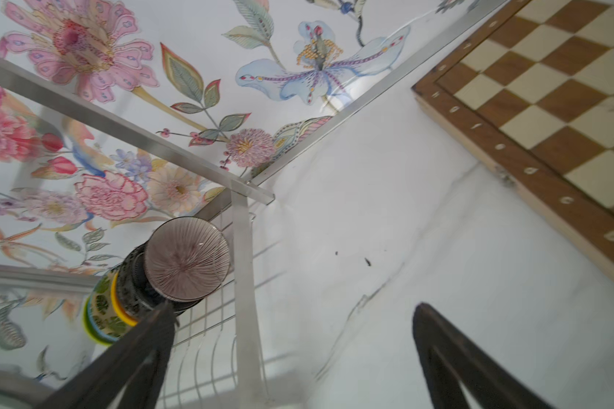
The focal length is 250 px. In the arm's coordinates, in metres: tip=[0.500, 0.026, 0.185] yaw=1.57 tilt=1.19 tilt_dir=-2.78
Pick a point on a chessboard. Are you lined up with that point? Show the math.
Chessboard: at (556, 95)
Spot straight below the gripper: (423, 335)
Offset right in the image: about 0.141 m
Offset up in the image: about 0.133 m
Image right, in the arm's axes = (cos(yaw), sin(yaw)) = (cos(1.57), sin(1.57)) = (0.001, 1.000)
Image up, in the arm's axes = (-sin(yaw), cos(yaw)) = (-1.000, 0.001)
Move = offset right * image right + offset up * image up = 0.141 * (0.001, 1.000) + 0.133 * (-1.000, 0.001) = (-0.133, 0.141) m
Goal = tip + move = (0.500, 0.026) + (-0.133, 0.141) = (0.367, 0.167) m
Distance to move = sqrt((-0.133)^2 + 0.141^2) = 0.194 m
Lined up (within 0.02 m)? 0.194 >= 0.02, so no
